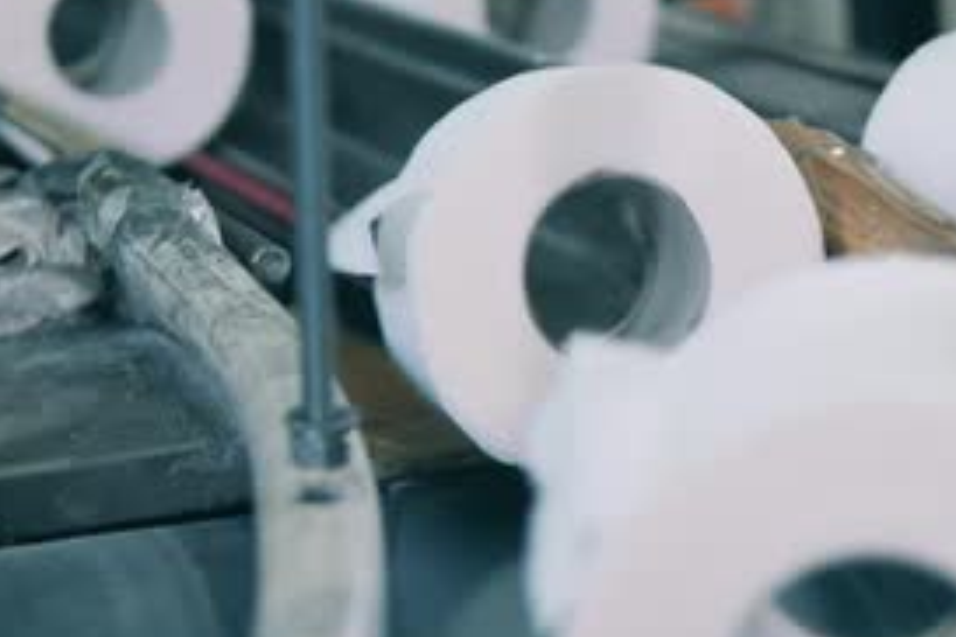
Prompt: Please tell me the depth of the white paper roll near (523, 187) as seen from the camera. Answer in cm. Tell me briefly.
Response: Roughly 85.8 cm from the viewpoint.

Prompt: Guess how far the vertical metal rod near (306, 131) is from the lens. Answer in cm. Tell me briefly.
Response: Depth: 72.5 cm.

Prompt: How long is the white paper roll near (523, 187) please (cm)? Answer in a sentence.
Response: I make the white paper roll near (523, 187) about 11.0 cm.

